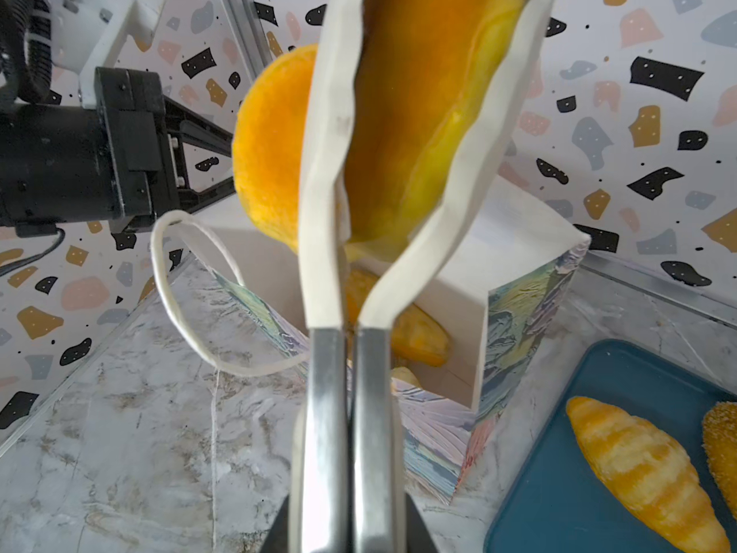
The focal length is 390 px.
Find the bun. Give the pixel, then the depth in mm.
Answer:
[426, 101], 92 mm

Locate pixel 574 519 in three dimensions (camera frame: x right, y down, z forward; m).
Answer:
(0.182, 0.202, 0.347)

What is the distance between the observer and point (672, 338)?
1.416 feet

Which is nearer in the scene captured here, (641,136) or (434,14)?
(434,14)

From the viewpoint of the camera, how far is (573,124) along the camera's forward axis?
43.1 cm

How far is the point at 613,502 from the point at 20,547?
609mm

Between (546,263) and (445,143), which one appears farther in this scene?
(546,263)

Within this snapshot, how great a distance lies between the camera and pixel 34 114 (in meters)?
0.180

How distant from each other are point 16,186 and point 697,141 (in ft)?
1.691

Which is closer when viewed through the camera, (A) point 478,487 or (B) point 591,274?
(A) point 478,487

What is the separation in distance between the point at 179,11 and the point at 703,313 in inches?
28.68

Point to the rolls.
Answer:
[419, 330]

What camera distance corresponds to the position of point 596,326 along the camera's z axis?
44.9 cm

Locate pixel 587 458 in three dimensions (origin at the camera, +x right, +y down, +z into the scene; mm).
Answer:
(202, 159, 366)

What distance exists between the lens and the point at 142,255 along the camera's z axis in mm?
600

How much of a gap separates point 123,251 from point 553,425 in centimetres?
61.1

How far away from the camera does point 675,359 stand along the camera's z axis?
16.49 inches

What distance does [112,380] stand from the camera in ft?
1.620

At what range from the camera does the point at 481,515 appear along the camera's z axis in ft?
1.184
